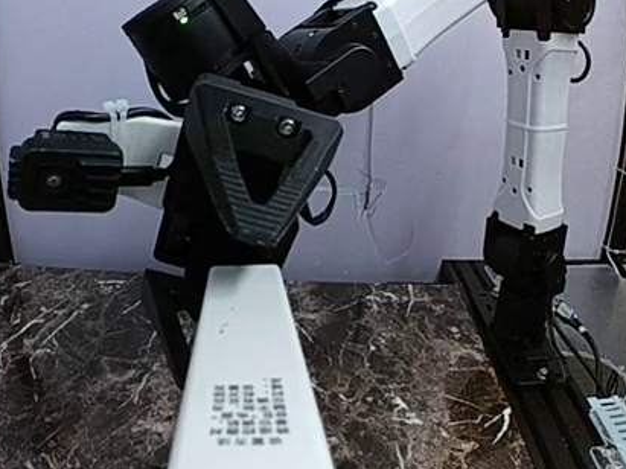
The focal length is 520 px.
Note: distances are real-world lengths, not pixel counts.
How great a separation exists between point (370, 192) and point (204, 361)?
2.137 feet

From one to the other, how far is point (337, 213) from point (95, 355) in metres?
0.40

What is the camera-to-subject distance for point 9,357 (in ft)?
1.64

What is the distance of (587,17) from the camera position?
404 mm

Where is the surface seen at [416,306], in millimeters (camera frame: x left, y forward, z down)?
(-133, 657, 92)

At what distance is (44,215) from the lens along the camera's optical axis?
2.468 ft

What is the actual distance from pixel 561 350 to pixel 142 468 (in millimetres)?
452

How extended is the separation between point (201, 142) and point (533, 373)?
0.45m

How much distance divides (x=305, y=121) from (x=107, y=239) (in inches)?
23.90

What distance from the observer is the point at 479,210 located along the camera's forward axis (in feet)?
2.53

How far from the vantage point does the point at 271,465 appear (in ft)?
0.27

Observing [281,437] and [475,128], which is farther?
[475,128]

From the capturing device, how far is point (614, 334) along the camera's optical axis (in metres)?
0.58

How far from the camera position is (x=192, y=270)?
0.806 ft

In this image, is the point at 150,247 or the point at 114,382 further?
the point at 150,247

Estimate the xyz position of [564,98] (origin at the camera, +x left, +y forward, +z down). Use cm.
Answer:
(-24.1, 44.7, -12.4)

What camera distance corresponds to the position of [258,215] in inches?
7.58

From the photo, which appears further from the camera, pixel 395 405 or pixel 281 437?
pixel 395 405

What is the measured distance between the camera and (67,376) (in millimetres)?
483

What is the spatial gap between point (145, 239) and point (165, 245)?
525mm

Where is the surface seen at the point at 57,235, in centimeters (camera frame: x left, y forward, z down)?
(40.5, 76.2, 0.4)

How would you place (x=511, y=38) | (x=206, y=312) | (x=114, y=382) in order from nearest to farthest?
(x=206, y=312) → (x=511, y=38) → (x=114, y=382)

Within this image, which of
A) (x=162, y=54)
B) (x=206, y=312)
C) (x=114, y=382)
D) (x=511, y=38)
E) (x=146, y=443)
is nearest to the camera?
(x=206, y=312)
